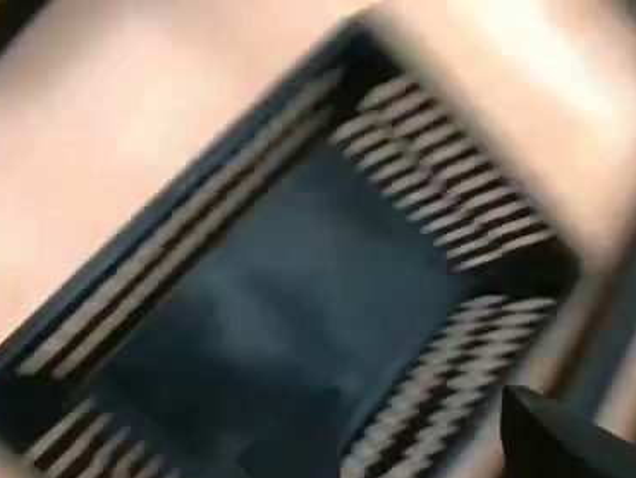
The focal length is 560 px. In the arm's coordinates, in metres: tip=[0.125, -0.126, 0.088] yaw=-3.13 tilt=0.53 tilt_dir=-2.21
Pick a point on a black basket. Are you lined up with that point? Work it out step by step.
Black basket: pixel (336, 281)
Spot straight below the gripper: (307, 380)
Error right in the image ≈ 0.009 m
Error up in the image ≈ 0.035 m
Image right, in the arm's axes = (cos(yaw), sin(yaw)) = (cos(-3.13), sin(-3.13)) = (-1.000, -0.012)
Image up, in the arm's axes = (-sin(yaw), cos(yaw)) = (0.012, -1.000)
Move = error right * image right + error up * image up = 0.009 * (-1.000, -0.012) + 0.035 * (0.012, -1.000) = (-0.009, -0.035) m
Goal = tip + move = (0.125, -0.126) + (-0.009, -0.035) = (0.116, -0.161) m
Length of the move = sqrt((-0.009)^2 + (-0.035)^2) = 0.036 m
Lined up (within 0.02 m)? 0.036 >= 0.02, so no
